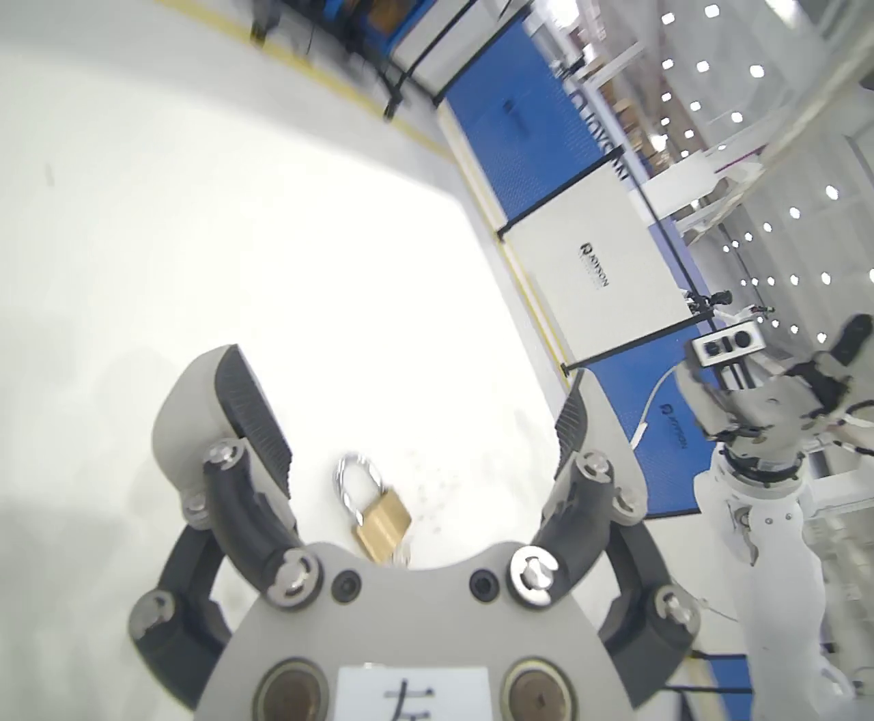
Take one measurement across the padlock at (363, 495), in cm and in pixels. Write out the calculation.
Real size ~ 7.9 cm
Opposite edges: (341, 458), (396, 548)
Size in pixels = sqrt((396 - 341)**2 + (548 - 458)**2) = 105 px
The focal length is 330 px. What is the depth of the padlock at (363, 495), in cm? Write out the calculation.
Distance = focal length * real size / size in pixels = 330 * 7.9 / 105 = 24.8 cm
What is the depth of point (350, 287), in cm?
31.0
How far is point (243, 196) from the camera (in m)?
0.251
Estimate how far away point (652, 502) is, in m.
2.895
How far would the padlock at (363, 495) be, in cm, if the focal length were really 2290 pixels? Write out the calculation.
Distance = focal length * real size / size in pixels = 2290 * 7.9 / 105 = 172.3 cm
